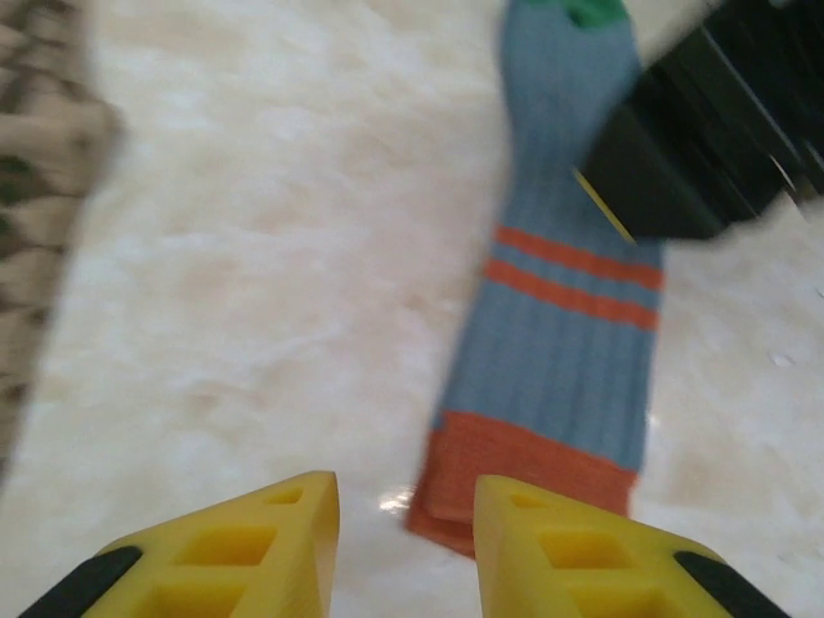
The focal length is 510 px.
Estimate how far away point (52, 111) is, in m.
0.216
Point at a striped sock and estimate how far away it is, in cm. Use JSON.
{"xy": [545, 402], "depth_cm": 20.1}
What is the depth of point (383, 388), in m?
0.207
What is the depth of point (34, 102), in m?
0.218
